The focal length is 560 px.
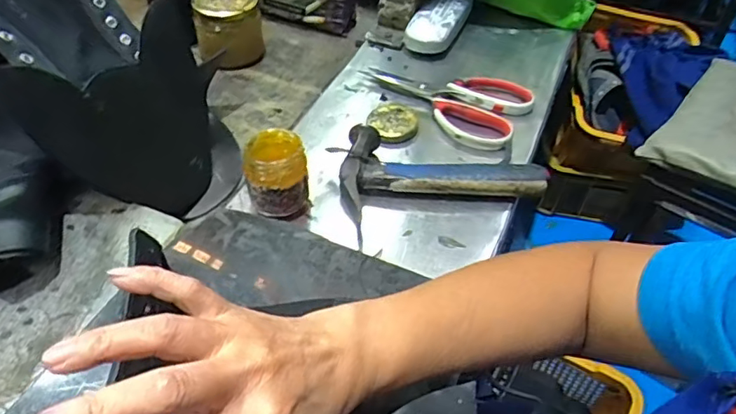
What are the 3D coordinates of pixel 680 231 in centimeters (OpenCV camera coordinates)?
(90.9, 7.0, 162.1)

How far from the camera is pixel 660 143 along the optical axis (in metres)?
0.952

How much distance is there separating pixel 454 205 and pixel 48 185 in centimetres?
37.2

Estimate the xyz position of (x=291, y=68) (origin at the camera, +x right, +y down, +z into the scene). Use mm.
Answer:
(-103, -188, 756)

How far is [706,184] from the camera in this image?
34.95 inches

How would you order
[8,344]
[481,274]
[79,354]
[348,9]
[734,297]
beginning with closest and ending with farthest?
1. [79,354]
2. [734,297]
3. [481,274]
4. [8,344]
5. [348,9]

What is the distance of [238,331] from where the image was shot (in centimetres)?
25.1

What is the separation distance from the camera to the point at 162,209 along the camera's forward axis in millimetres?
527

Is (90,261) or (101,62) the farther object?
(101,62)

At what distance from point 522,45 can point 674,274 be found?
54.8 cm

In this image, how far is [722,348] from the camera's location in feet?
0.889

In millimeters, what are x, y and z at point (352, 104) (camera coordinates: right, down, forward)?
(-19, -126, 686)

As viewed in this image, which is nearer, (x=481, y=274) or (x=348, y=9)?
(x=481, y=274)

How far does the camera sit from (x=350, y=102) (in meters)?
0.690

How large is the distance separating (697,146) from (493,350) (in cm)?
80.0

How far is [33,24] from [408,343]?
1.456 ft

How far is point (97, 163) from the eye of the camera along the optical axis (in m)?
0.484

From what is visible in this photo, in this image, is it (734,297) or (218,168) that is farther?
(218,168)

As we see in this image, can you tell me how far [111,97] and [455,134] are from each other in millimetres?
354

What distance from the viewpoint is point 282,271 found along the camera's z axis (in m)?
0.450

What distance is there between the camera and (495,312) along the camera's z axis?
33.4 cm

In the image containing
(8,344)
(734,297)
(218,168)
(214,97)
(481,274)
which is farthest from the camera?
(214,97)

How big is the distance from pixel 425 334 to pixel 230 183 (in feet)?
1.182
